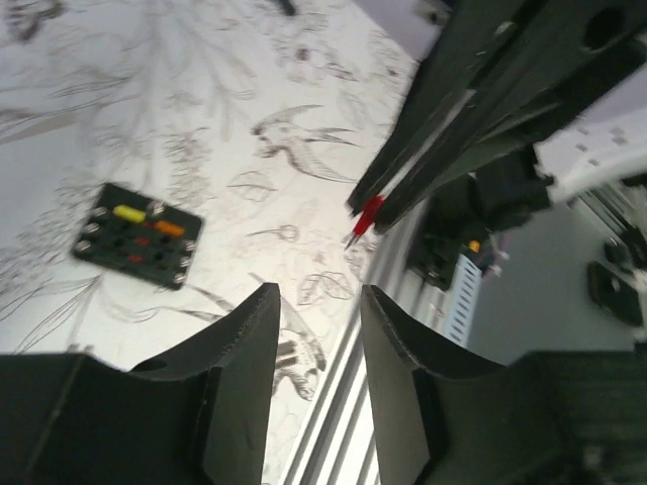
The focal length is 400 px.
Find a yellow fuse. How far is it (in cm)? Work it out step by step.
Position in the image: (135, 216)
Edge pixels: (115, 209), (145, 219)
Size in pixels = sqrt((145 - 115)**2 + (219 - 209)**2) = 32 px
Real size ~ 2.3 cm
Depth = focal length * real size / size in pixels = 400 * 2.3 / 32 = 28.7 cm
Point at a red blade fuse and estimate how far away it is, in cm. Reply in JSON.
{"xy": [367, 217], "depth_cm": 13.1}
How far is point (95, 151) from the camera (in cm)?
33.2
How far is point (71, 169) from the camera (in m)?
0.318
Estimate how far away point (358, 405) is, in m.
0.385
